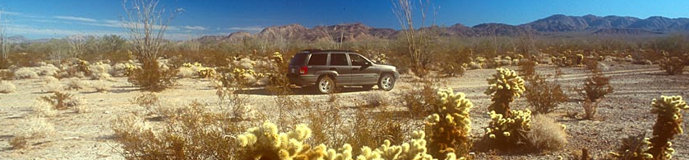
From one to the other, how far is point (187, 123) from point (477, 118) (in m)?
5.83

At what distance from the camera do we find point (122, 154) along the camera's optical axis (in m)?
4.31

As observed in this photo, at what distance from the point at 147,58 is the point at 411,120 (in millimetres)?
13721

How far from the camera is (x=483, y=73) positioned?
22.5 meters

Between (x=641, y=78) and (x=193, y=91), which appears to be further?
(x=641, y=78)

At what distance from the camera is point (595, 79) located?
38.2ft

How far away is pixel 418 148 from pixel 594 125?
6098mm

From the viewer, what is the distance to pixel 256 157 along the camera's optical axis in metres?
2.61

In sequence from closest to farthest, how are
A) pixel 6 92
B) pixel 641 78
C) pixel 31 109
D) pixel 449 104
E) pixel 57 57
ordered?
pixel 449 104 → pixel 31 109 → pixel 6 92 → pixel 641 78 → pixel 57 57

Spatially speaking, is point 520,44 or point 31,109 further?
point 520,44

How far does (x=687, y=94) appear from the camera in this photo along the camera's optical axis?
40.1ft

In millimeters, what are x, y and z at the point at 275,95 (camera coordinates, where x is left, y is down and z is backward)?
(2040, 452, -12851)

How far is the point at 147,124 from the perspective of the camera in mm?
8235

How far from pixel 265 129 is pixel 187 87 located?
1476 cm

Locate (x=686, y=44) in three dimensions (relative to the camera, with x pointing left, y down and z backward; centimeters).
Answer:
(-3670, -375, -4574)

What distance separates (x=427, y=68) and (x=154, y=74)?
1311 centimetres

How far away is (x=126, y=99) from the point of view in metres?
12.6

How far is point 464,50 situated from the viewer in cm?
3321

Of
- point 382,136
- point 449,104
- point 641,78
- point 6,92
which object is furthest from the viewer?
point 641,78

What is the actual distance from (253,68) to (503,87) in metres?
18.7

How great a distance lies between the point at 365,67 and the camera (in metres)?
13.8

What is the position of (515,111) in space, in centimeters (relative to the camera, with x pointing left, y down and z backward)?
(-253, 47, -631)

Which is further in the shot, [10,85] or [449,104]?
[10,85]
